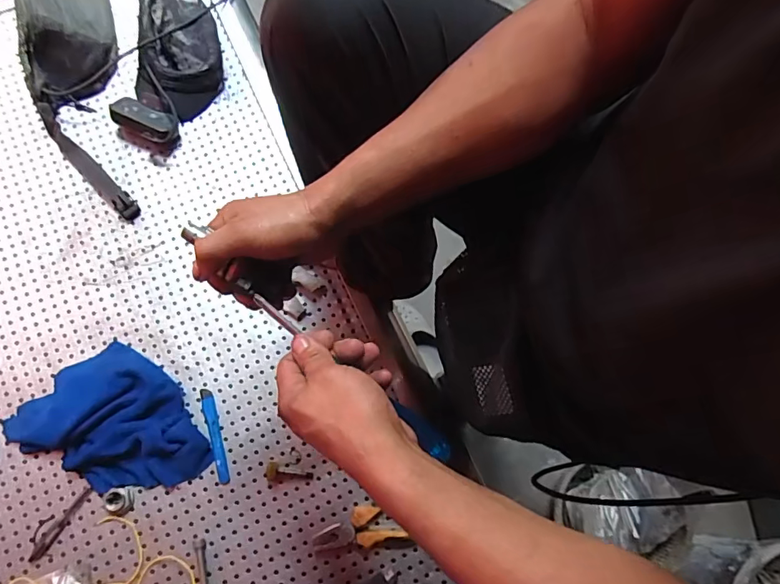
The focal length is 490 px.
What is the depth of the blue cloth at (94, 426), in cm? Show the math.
Edge pixels: (64, 368), (171, 488)
Physical size ≈ 21.2 cm
Apparent size = √((171 − 64)² + (488 − 368)²) = 161 px
Depth = focal length × physical size ÷ apparent size = 490 × 21.2 ÷ 161 = 64.5 cm
